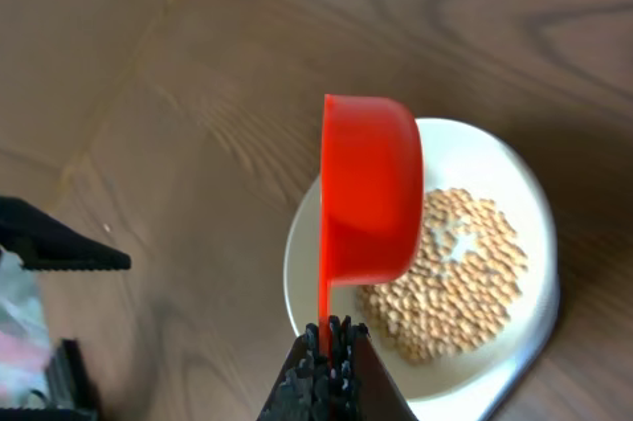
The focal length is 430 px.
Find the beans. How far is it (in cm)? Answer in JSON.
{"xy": [452, 276], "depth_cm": 28.4}
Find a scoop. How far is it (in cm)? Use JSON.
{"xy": [368, 196], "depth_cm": 11.0}
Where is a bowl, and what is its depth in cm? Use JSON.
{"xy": [523, 201], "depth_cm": 22.1}
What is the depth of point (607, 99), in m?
0.30
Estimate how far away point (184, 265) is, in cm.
54.5
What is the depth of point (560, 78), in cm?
32.4
